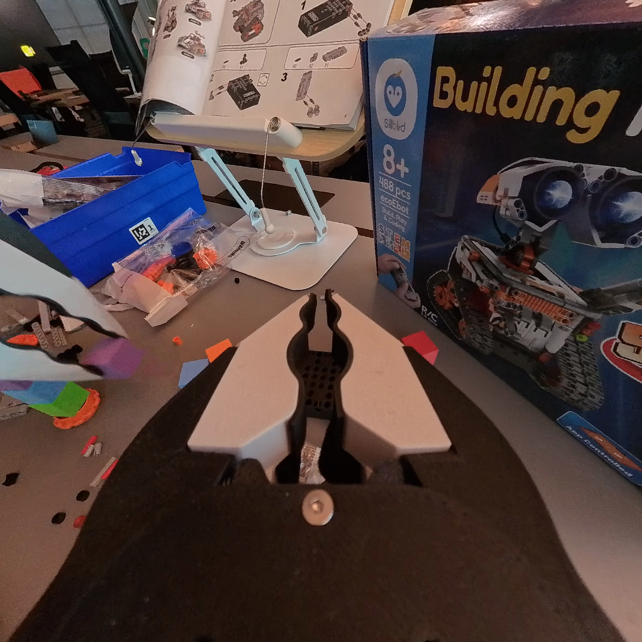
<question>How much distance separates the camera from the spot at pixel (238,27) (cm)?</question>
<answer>26.6 cm.</answer>
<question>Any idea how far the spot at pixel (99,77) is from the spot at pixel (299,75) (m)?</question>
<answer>2.617 m.</answer>
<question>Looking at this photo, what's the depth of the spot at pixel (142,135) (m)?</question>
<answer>1.901 m.</answer>
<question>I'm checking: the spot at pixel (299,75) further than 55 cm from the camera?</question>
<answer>No.</answer>
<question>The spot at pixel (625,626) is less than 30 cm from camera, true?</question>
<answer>Yes.</answer>
